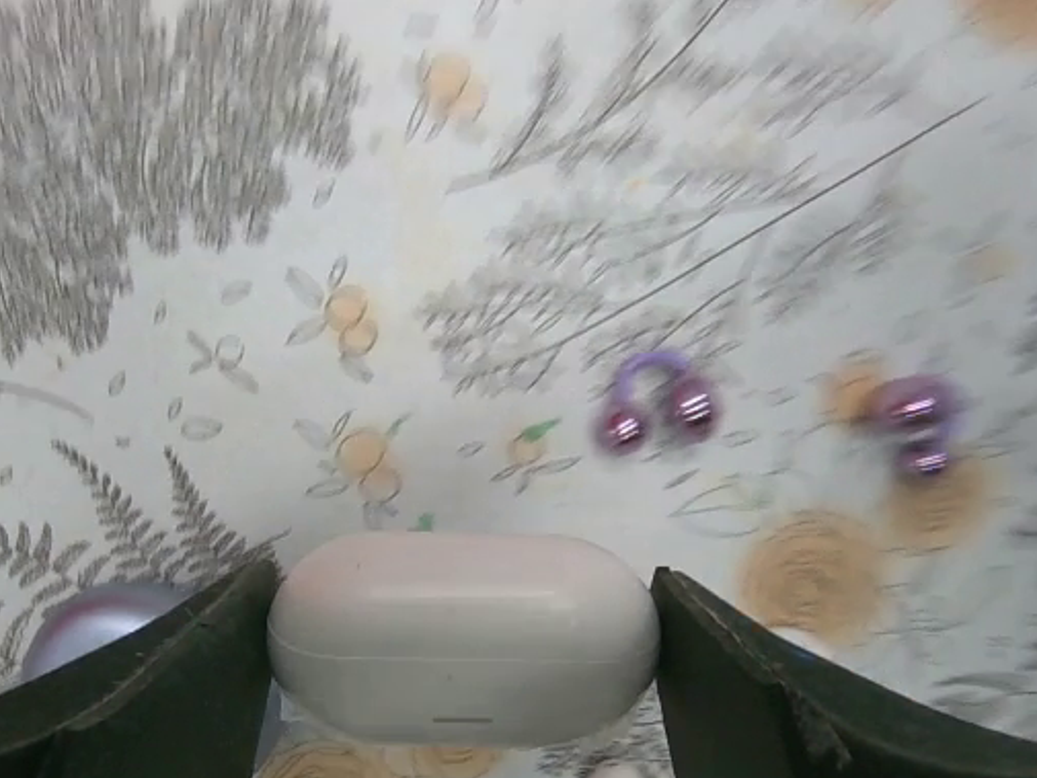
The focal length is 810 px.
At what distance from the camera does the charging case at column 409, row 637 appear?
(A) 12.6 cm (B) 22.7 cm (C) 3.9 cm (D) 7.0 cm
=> A
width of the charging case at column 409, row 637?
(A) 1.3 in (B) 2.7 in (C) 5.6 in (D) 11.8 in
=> A
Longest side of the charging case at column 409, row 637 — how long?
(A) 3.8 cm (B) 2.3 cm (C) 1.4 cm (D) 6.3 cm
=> D
